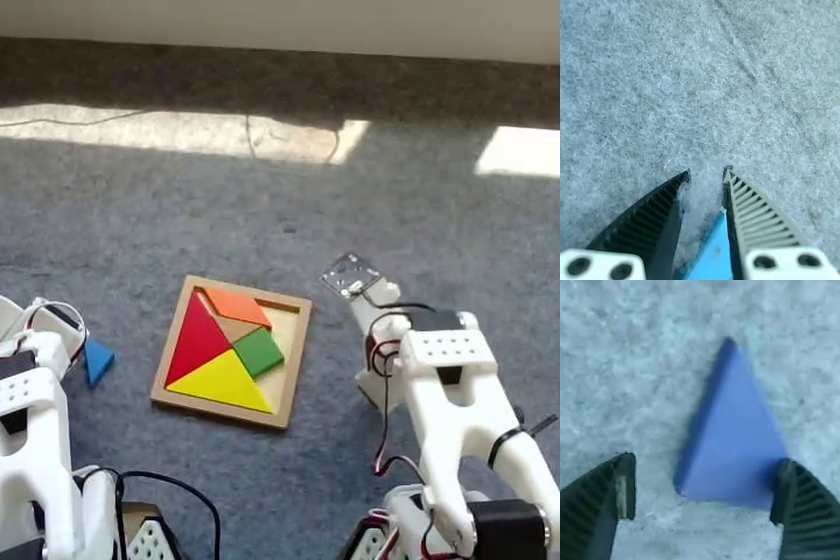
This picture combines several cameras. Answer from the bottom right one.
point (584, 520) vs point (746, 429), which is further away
Point (746, 429).
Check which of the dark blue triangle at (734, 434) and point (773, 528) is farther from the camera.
Point (773, 528).
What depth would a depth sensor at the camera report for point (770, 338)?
Roughly 114 mm.
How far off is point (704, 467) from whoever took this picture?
Roughly 123 mm.
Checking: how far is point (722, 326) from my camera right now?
Roughly 111 mm.
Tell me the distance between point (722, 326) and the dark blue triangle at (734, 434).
Roughly 31 mm.
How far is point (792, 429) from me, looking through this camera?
Roughly 127 mm.
